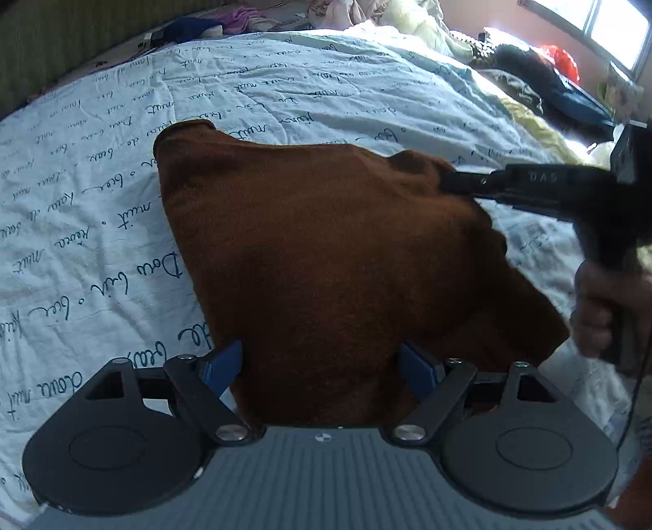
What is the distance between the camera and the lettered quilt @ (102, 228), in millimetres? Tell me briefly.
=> The camera sees the lettered quilt @ (102, 228) at a depth of 211 millimetres.
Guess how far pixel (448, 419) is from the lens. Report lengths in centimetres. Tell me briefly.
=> Looking through the camera, pixel (448, 419) is about 6.7 centimetres away.
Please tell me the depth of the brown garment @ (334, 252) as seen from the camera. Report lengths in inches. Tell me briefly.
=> From the viewpoint of this photo, the brown garment @ (334, 252) is 6.9 inches away.
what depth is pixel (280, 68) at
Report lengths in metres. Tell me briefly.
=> The distance from the camera to pixel (280, 68) is 0.396 metres.
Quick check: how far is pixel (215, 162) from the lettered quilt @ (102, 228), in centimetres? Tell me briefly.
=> Pixel (215, 162) and the lettered quilt @ (102, 228) sit about 11.7 centimetres from each other.
